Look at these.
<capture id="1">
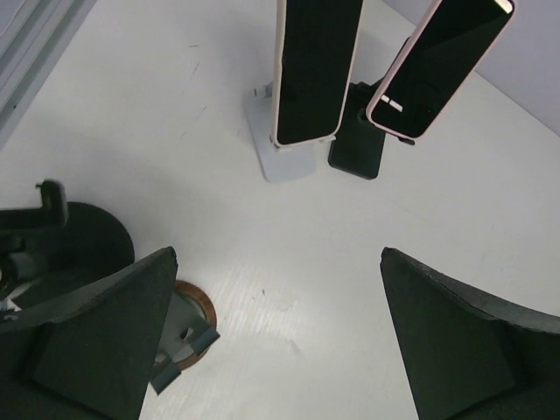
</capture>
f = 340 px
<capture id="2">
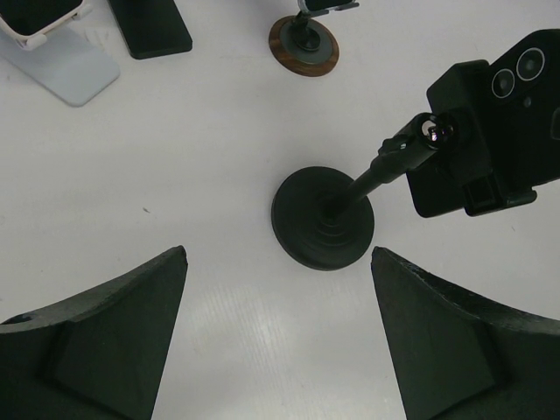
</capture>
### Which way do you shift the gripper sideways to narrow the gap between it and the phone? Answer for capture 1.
Right.

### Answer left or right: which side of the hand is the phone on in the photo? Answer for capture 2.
Left.

